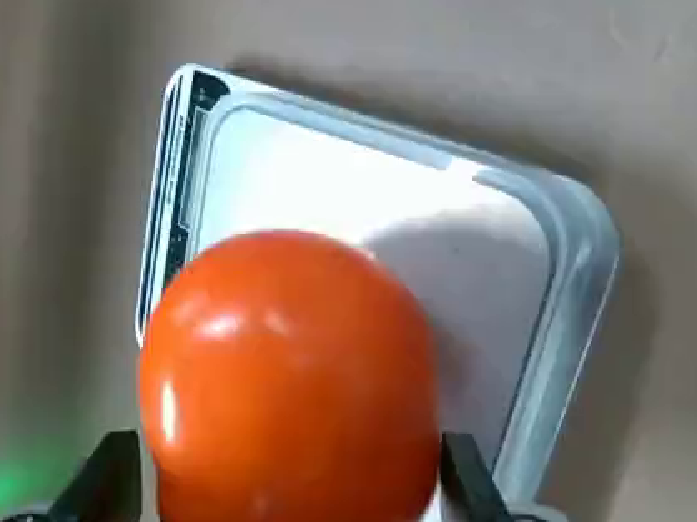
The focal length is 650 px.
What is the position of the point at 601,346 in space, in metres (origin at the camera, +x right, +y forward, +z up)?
(0.075, 0.196, -0.025)

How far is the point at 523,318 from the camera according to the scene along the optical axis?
0.17 metres

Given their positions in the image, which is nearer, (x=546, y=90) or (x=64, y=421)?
(x=546, y=90)

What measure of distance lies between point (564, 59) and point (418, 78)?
2.01 inches

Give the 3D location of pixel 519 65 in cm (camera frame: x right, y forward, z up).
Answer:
(5.3, 19.8, 6.1)

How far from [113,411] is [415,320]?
29.2 cm

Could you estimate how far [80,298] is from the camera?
0.39 m

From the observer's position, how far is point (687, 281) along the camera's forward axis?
0.18 meters

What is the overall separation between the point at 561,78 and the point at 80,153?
0.937 ft

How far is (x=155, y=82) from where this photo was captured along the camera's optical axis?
0.32 meters

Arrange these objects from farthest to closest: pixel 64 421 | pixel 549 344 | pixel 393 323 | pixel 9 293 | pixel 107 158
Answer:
pixel 9 293 > pixel 64 421 > pixel 107 158 > pixel 549 344 > pixel 393 323

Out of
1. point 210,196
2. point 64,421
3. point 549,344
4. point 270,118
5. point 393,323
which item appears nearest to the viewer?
point 393,323

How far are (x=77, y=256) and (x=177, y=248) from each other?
14.2cm

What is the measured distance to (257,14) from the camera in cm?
26.5

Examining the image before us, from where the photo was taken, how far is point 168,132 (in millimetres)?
277

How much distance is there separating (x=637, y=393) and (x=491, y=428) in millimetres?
45

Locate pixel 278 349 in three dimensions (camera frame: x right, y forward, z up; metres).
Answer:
(-0.014, 0.129, -0.018)

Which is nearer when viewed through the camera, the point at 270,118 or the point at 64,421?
the point at 270,118

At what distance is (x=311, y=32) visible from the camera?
0.812 feet

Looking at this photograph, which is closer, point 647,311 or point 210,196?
point 647,311

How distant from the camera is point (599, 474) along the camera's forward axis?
20.1cm

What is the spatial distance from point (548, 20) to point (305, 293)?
0.387 feet

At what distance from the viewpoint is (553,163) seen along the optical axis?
0.641 feet
